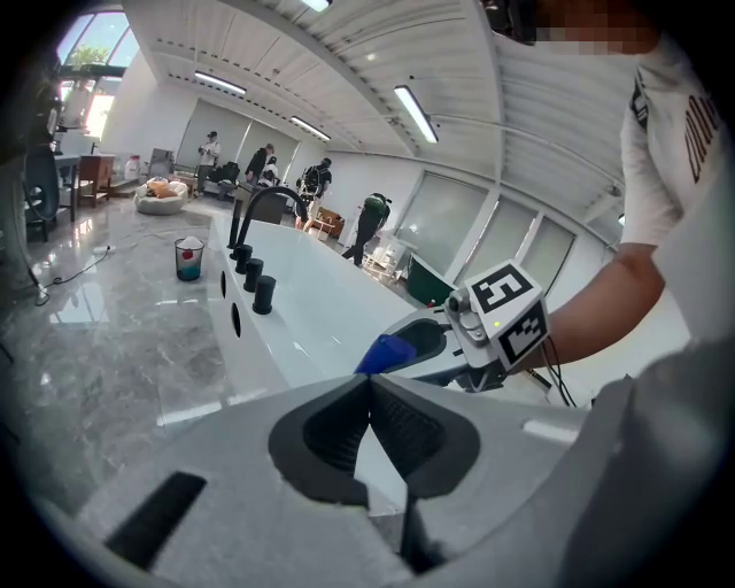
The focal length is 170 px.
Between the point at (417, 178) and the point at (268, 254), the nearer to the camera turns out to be the point at (268, 254).
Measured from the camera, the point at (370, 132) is 3.44 meters away.
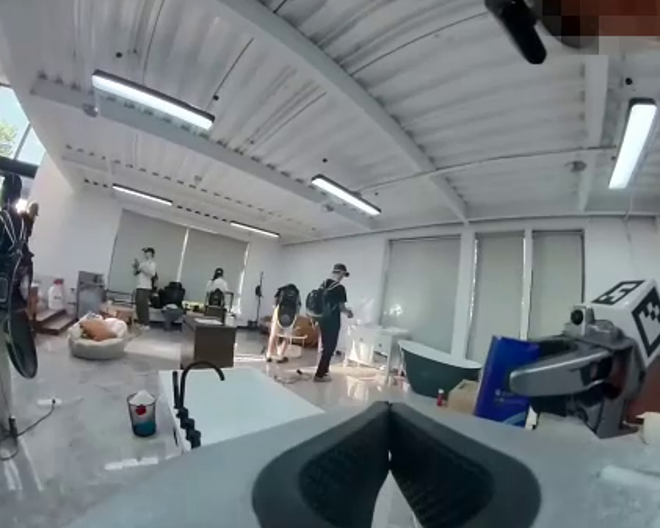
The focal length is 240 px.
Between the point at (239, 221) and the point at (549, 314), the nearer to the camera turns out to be the point at (549, 314).
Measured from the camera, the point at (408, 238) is 4.56 meters away.
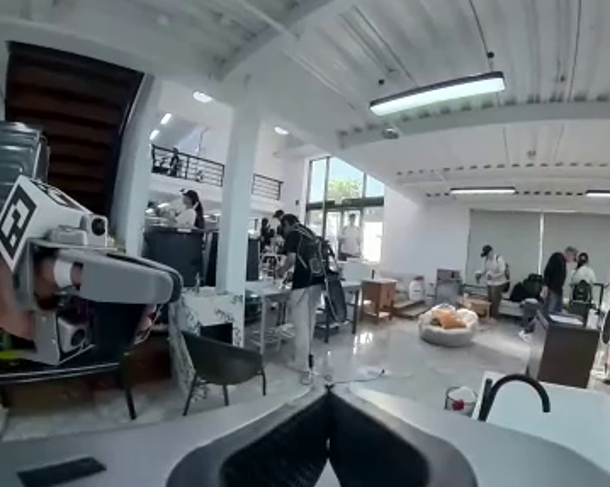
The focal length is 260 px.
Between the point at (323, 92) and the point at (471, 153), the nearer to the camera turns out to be the point at (323, 92).
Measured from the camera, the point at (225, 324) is 2.00 meters away.
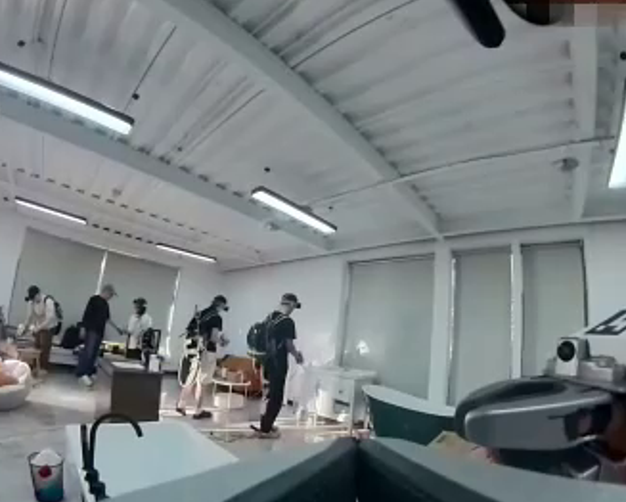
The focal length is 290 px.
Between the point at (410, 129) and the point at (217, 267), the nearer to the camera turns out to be the point at (410, 129).
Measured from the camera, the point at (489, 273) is 3.51 meters away.
